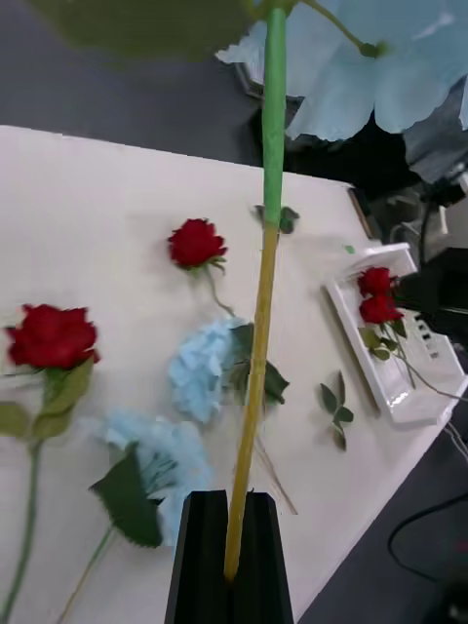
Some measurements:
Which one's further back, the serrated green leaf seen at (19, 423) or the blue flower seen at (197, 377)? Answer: The blue flower is farther.
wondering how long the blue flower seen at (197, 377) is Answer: 12.3 cm.
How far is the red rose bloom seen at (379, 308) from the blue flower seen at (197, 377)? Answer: Close to 52.2 cm.
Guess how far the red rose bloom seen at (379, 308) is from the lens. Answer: Its depth is about 84.1 cm.
